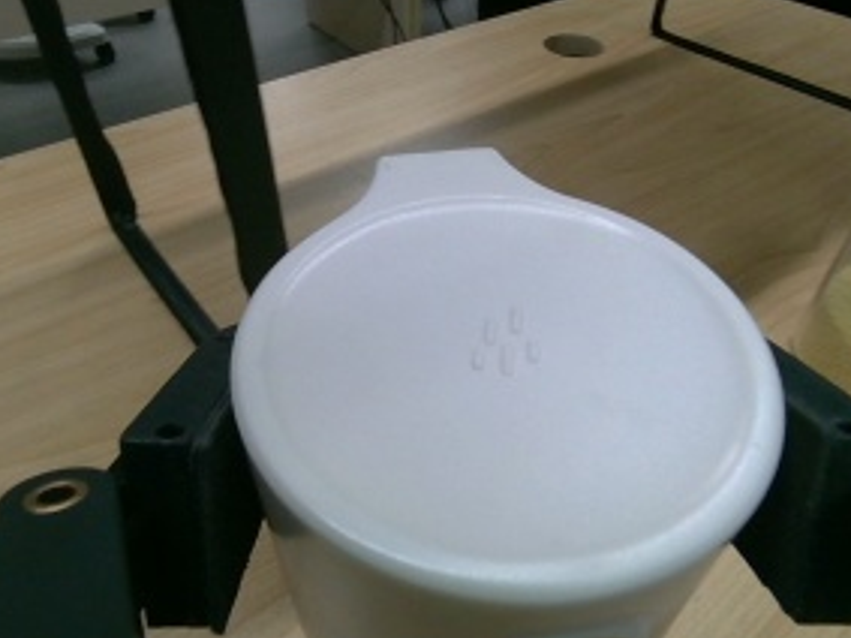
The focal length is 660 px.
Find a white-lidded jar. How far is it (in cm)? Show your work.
Location: (509, 389)
Endpoints: (239, 416), (780, 416)
Size in the image = 780 - 239 = 541 px
Real size: about 6.4 cm
Depth = focal length * real size / size in the image = 660 * 6.4 / 541 = 7.8 cm
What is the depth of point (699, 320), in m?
0.086
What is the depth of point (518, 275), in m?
0.092
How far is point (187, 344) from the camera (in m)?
0.353
